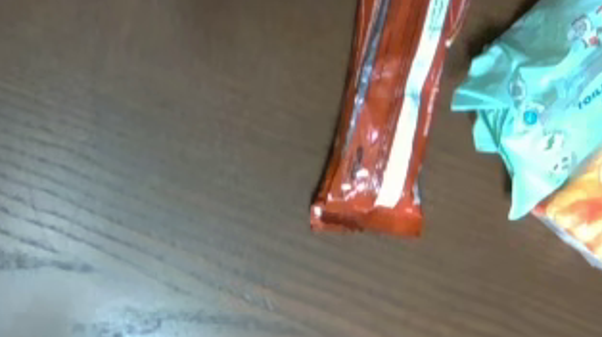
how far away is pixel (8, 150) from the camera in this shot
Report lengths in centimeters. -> 26.3
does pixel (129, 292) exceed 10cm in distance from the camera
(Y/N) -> Y
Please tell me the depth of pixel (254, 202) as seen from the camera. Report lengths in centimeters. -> 29.1
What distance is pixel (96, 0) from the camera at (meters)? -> 0.260
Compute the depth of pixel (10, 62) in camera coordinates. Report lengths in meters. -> 0.257
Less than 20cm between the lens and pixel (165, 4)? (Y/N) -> N
